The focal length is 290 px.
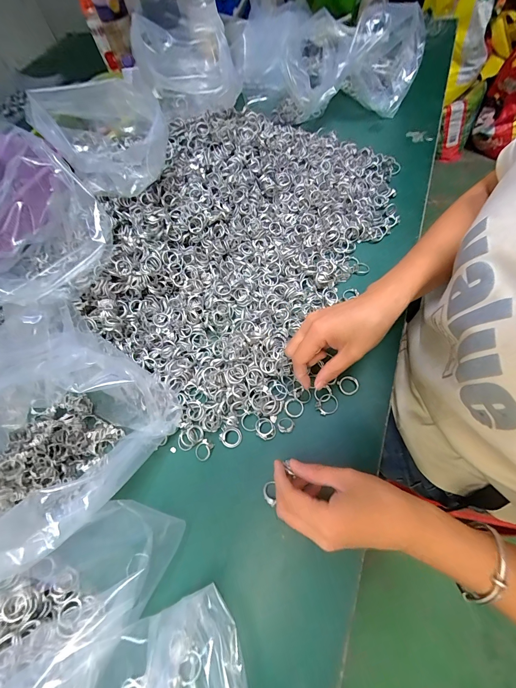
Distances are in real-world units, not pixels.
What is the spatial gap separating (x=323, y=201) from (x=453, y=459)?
40.0 centimetres

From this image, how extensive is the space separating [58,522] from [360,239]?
0.480 metres

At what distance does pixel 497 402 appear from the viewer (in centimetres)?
19.5

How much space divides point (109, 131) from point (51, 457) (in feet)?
1.444

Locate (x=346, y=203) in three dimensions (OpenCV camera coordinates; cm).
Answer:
(13.9, -22.1, 45.8)

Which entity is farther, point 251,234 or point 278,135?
point 278,135

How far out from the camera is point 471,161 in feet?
4.918

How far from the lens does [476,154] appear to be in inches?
58.59

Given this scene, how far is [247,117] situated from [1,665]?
0.734 m

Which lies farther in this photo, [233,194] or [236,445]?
[233,194]

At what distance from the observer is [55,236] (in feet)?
1.262

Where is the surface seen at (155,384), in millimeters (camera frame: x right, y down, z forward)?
(-126, 49, 359)

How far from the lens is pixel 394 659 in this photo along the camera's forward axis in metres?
0.738

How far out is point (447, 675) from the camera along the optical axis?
718 mm

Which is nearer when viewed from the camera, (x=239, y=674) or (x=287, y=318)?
(x=239, y=674)

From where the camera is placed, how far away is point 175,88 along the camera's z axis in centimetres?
42.4

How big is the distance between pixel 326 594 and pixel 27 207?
506 millimetres

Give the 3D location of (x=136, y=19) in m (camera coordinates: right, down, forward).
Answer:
(-0.162, -0.431, 0.388)

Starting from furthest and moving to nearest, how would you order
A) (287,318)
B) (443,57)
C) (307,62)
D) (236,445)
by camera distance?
(307,62)
(443,57)
(287,318)
(236,445)

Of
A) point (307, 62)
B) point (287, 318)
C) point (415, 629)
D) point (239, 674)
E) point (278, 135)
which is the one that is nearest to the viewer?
point (239, 674)

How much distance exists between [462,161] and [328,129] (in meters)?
1.419

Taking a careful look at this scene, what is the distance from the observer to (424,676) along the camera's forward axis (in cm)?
72.1

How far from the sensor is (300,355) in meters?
0.300
